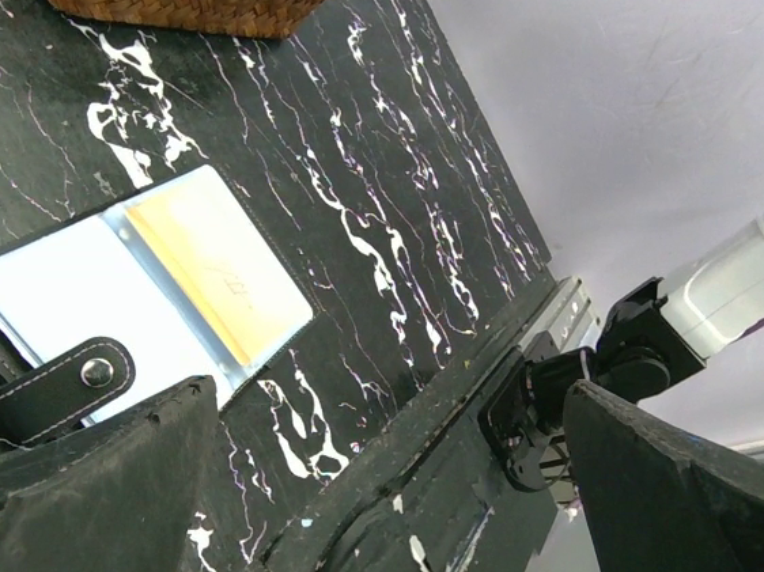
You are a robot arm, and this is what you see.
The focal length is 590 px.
### tool tip to the card holder at (x=103, y=303), distance please
That's about 0.141 m.

### right of the claw: the orange-gold card at (x=212, y=269)? (yes/no)
no

### Can you tell how far the orange-gold card at (x=212, y=269) is from the camera?
0.278 m.

